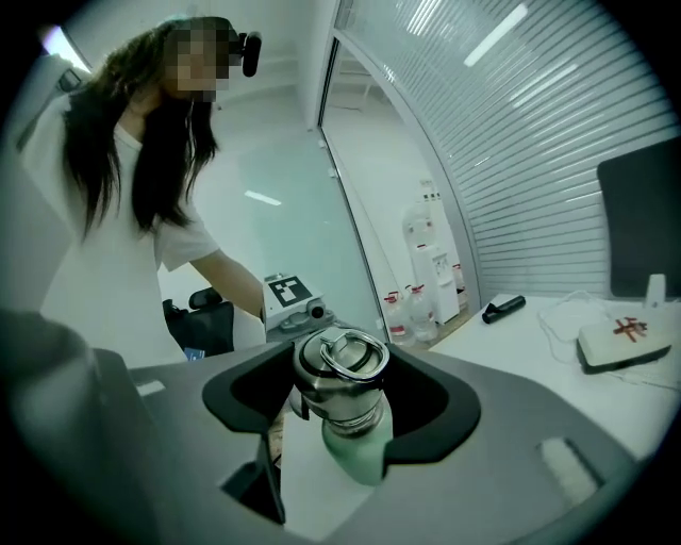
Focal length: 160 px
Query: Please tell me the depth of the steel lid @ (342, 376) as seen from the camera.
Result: Approx. 8.1 centimetres.
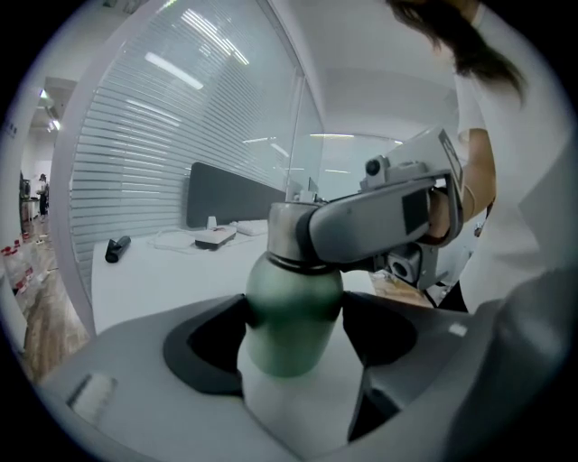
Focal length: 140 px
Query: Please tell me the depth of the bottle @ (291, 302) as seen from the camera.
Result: Approx. 8.2 centimetres.
